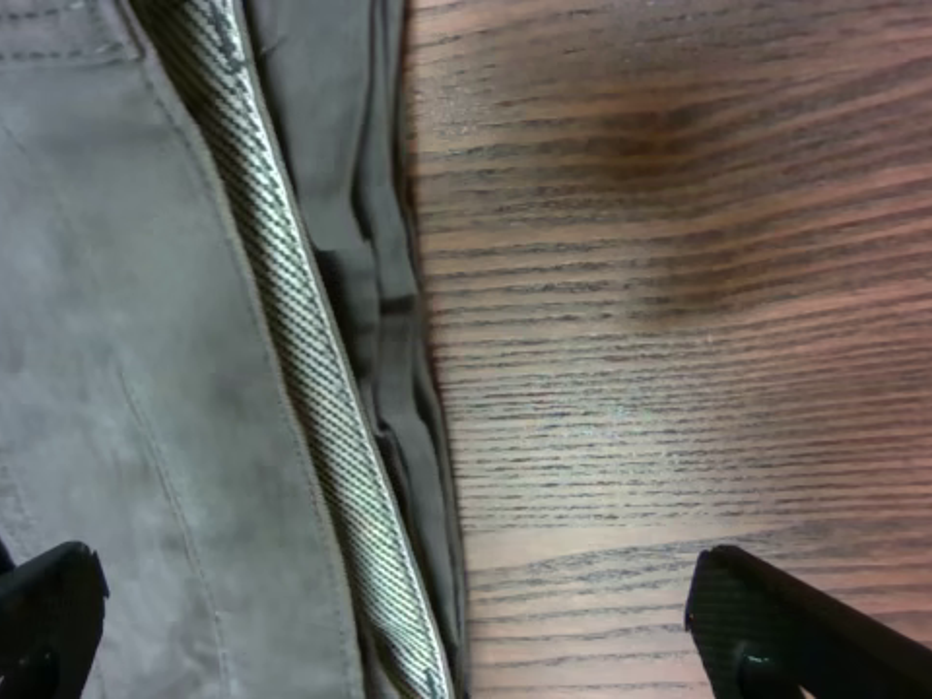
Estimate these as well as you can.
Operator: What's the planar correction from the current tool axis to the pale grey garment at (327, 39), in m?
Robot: Left: 0.013 m, up: 0.075 m.
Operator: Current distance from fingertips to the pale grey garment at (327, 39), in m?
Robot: About 0.094 m.
